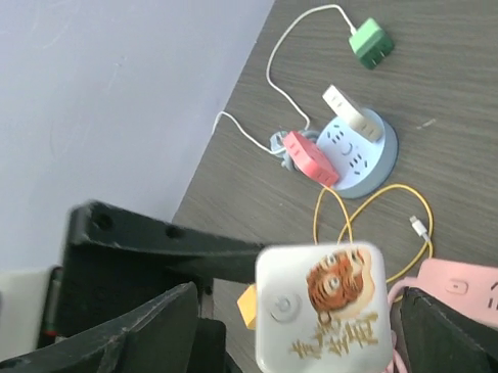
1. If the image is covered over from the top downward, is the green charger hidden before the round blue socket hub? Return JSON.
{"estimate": "yes"}
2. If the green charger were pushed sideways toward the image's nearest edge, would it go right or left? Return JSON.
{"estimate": "right"}
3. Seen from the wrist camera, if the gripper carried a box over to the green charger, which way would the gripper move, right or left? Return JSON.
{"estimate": "right"}
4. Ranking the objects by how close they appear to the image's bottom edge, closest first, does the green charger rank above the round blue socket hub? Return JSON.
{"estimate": "no"}
